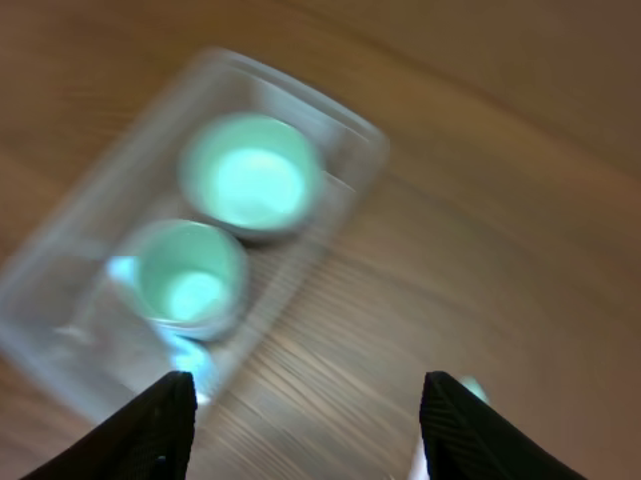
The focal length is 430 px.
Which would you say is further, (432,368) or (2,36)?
(2,36)

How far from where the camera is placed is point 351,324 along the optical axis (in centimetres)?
42.6

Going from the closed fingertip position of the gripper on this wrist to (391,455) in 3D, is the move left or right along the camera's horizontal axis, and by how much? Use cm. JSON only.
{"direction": "right", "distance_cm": 6.7}

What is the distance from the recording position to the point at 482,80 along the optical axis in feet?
1.82

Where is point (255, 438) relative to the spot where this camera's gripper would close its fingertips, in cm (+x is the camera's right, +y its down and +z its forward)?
(-5.3, 14.1, 28.6)

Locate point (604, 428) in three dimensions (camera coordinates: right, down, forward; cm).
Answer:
(26.1, 17.4, 40.9)

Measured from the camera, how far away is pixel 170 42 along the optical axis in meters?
0.54

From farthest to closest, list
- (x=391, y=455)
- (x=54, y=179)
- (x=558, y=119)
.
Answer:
(x=558, y=119) → (x=54, y=179) → (x=391, y=455)

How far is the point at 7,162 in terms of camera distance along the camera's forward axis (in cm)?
46.1

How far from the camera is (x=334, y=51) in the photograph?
1.823 ft

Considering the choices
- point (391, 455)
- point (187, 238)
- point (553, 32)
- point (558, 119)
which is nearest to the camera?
point (187, 238)

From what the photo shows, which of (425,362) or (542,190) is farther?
(542,190)

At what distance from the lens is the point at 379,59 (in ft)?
1.82

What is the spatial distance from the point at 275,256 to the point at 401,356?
158mm

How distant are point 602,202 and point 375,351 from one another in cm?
31.6

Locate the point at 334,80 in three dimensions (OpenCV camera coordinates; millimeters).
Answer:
(17, -198, 537)

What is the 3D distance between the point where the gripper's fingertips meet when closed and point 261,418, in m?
0.32

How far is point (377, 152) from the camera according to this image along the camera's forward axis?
19.79 inches

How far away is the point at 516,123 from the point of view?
0.53 meters

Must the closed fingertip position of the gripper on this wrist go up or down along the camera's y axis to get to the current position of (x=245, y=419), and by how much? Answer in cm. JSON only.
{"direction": "down", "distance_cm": 12.7}

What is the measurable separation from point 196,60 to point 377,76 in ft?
0.74

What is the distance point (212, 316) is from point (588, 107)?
526 mm

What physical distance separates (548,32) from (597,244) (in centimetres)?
30.9

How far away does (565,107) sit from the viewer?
0.55 meters

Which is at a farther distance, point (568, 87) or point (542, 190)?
point (568, 87)

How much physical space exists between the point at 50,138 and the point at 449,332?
483 mm

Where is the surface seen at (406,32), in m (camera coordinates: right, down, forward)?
(0.114, -0.275, 0.576)
